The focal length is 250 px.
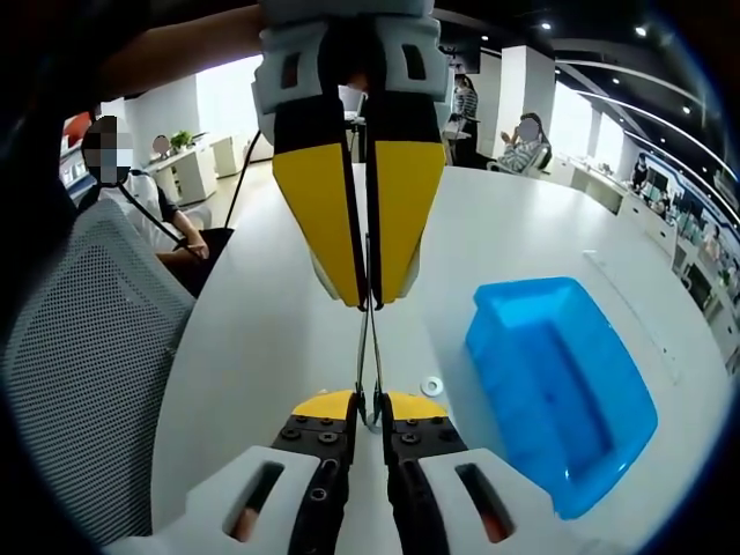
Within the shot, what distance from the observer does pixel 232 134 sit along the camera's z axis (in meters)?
2.842

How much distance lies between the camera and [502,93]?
105.92 inches

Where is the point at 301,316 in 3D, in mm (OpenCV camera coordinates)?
(-61, 29, 206)

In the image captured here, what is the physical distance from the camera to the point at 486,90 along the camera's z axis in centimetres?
273.5

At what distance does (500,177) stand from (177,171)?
3.439 m

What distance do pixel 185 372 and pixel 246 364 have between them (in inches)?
2.41

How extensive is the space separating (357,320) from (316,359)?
4.9cm

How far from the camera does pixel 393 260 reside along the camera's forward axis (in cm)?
6.6

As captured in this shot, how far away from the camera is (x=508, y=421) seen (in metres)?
0.118

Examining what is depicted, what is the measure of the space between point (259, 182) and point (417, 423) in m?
3.412

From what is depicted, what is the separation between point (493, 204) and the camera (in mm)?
423

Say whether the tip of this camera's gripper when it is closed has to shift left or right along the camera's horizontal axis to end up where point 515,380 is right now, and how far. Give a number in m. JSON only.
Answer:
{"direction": "right", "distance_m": 0.079}

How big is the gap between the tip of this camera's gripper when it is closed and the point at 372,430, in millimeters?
33

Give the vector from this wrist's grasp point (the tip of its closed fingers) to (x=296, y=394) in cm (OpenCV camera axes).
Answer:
(-5.6, 1.6, 2.5)

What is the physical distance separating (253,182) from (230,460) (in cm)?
344.4

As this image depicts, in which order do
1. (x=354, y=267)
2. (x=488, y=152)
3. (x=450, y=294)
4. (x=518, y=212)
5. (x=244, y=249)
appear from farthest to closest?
(x=488, y=152) → (x=518, y=212) → (x=244, y=249) → (x=450, y=294) → (x=354, y=267)

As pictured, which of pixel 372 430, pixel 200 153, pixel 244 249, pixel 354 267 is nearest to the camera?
pixel 354 267

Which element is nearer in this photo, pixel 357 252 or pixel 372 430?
pixel 357 252

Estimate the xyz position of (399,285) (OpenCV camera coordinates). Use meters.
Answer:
(0.008, 0.001, 0.067)

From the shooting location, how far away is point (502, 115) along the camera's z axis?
291.3cm

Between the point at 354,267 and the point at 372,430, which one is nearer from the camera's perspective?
the point at 354,267

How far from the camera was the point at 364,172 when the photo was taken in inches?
21.05

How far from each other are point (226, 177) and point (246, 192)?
128.2 cm

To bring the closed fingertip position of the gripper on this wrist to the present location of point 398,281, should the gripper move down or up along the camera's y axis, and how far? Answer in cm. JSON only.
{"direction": "up", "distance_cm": 6.2}

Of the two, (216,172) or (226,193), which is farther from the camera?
(216,172)

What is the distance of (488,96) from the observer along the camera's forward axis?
280.1 centimetres

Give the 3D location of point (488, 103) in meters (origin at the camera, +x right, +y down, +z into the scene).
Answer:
(1.931, -2.968, 2.881)
